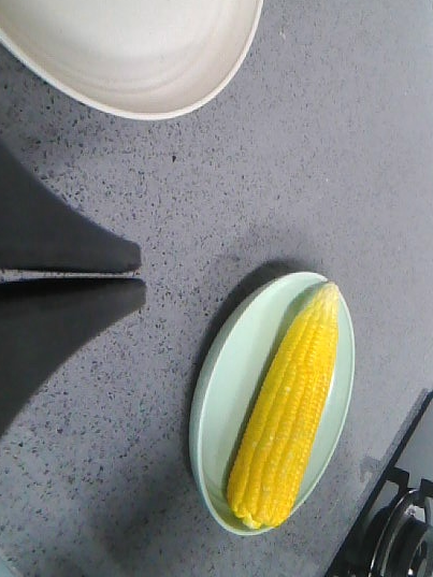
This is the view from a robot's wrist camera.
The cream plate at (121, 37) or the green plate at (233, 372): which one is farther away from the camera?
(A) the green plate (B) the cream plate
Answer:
A
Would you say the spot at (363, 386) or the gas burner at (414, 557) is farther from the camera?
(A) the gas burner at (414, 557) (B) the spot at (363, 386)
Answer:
A
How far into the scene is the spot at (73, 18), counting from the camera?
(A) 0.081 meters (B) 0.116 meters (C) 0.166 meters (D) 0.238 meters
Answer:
D
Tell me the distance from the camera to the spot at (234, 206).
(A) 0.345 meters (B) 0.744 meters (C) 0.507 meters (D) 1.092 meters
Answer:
A
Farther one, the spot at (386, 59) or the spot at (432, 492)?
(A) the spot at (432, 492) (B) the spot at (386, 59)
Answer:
A
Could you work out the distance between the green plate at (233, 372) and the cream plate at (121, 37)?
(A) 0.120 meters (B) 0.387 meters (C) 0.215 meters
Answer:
C
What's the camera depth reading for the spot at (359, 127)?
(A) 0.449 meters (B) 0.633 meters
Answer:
A
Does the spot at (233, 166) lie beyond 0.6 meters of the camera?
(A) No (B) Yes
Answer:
A
